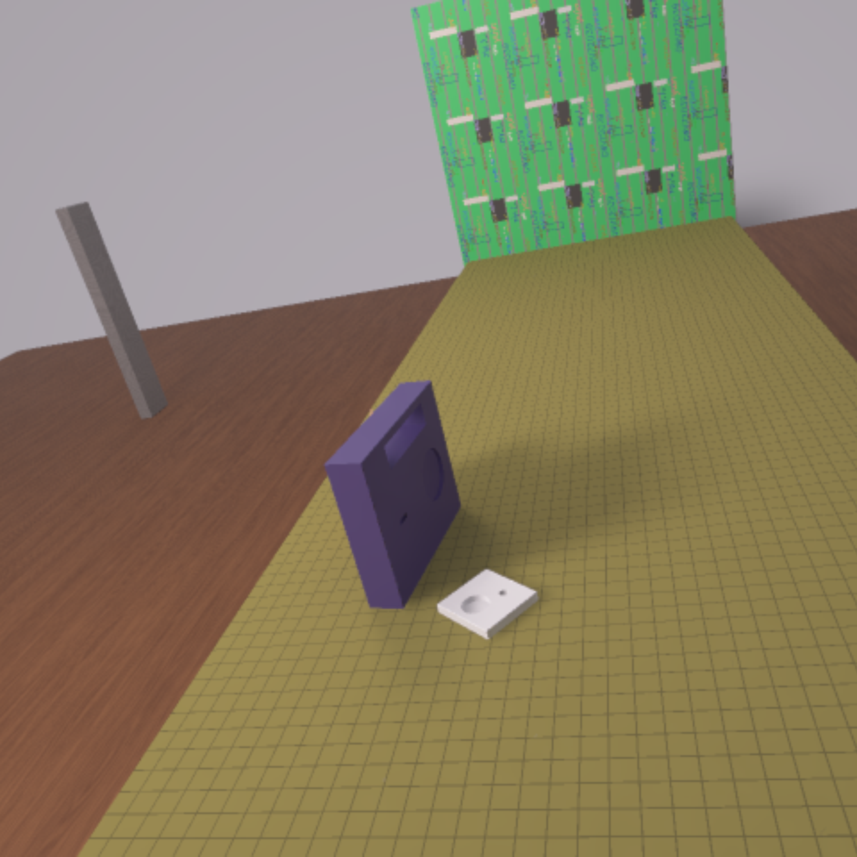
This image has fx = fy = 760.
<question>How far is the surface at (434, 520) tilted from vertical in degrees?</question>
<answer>0°</answer>
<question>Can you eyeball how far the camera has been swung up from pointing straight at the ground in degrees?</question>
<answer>67°</answer>
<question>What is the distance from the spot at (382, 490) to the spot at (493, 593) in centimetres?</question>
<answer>13cm</answer>
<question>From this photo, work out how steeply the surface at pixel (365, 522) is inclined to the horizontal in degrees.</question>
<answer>90°</answer>
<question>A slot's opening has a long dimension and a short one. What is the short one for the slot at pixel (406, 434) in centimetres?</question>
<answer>2cm</answer>
